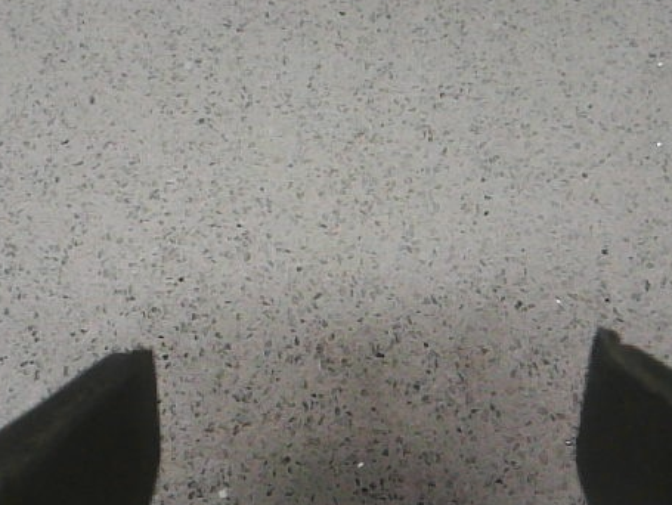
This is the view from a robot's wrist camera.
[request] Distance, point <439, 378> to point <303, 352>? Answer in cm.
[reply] 5 cm
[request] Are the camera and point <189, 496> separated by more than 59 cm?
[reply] no
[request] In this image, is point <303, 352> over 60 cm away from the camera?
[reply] no
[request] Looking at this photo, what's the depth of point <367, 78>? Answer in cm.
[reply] 31 cm
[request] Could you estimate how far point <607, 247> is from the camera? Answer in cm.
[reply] 28 cm
